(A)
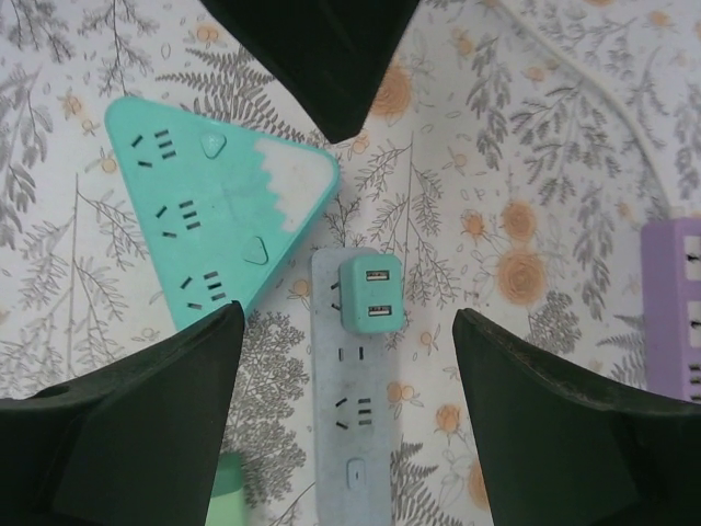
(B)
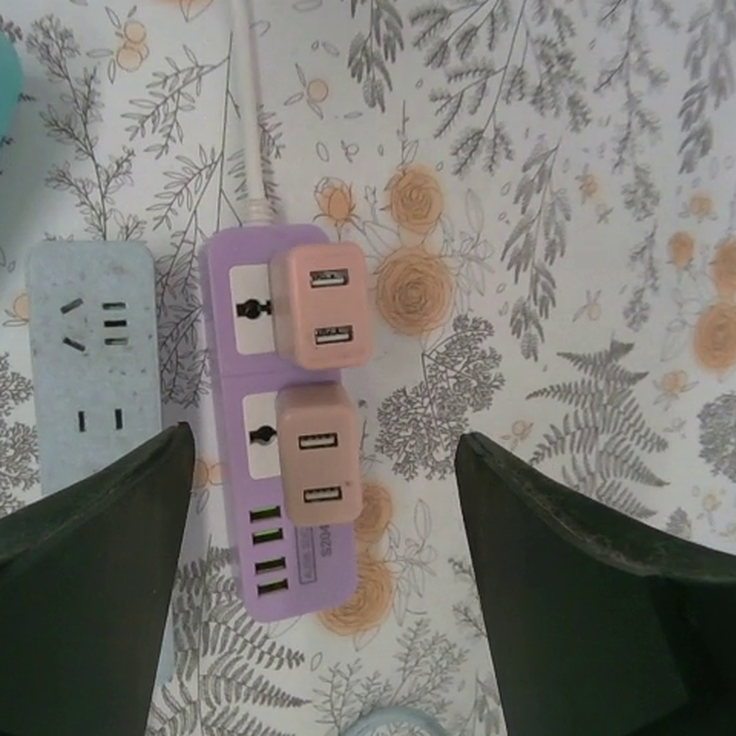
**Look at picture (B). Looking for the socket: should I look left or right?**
left

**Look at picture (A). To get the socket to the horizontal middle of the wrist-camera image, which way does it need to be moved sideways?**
right

